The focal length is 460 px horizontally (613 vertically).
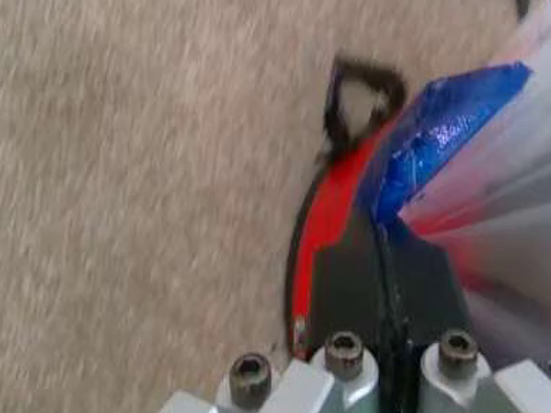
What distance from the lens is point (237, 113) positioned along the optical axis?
275 millimetres

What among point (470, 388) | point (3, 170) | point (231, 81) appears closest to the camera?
point (470, 388)

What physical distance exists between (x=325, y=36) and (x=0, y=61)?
0.177 meters

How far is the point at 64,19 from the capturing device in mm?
242

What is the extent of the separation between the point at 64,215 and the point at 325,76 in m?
0.162

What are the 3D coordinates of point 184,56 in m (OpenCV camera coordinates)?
(-0.049, -0.062, 0.265)

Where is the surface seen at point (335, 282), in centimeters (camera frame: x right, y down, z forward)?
(1.4, 1.4, 10.9)

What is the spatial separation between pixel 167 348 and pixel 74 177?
3.12 inches

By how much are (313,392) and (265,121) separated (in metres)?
0.215

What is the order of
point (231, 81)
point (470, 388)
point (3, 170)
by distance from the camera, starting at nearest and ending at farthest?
1. point (470, 388)
2. point (3, 170)
3. point (231, 81)

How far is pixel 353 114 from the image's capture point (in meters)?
0.298

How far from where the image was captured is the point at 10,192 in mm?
228

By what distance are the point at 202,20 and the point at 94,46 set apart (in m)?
0.058

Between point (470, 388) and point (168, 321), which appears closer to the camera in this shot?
point (470, 388)

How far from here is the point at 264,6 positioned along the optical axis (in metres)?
0.286

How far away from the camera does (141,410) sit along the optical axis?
24.5 cm

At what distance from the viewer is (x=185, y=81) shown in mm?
264

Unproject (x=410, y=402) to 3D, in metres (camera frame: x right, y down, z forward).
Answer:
(0.029, 0.031, 0.094)

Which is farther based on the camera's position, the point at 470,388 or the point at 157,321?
the point at 157,321

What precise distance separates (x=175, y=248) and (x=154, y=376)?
0.051 metres

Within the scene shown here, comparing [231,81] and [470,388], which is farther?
[231,81]

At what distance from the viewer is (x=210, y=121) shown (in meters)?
0.268

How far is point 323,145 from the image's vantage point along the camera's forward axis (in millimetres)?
297
